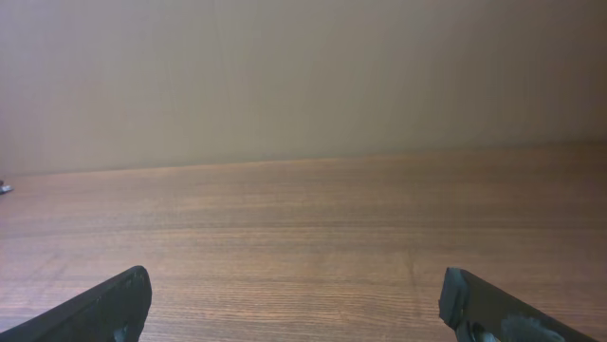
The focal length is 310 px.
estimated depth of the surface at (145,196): 56 cm
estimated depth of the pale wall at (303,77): 57 cm
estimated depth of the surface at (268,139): 63 cm
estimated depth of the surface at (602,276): 30 cm
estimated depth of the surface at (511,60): 52 cm
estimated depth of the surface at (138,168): 69 cm
